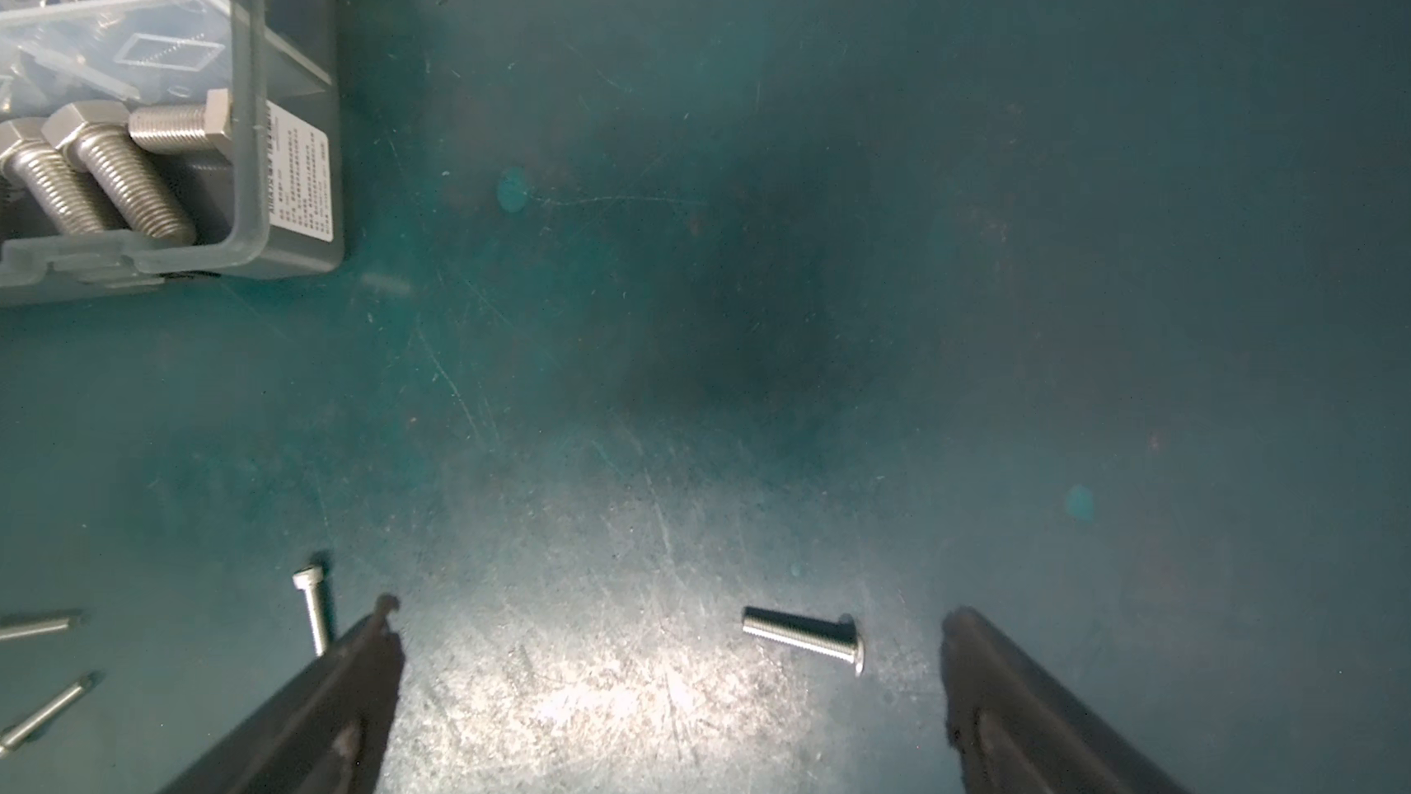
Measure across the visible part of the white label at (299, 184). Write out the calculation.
Physical span ≈ 3.5 cm
Edge pixels: (298, 118), (301, 233)
Span in pixels = √((301 − 298)² + (233 − 118)²) = 115 px
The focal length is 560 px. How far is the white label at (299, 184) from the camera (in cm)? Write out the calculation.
Depth = focal length × physical span / span in pixels = 560 × 3.5 / 115 = 17.0 cm
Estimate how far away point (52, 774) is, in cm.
20.0
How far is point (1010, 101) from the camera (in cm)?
18.8
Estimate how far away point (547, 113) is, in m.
0.201
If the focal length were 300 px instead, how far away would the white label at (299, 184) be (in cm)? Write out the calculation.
Depth = focal length × physical span / span in pixels = 300 × 3.5 / 115 = 9.1 cm
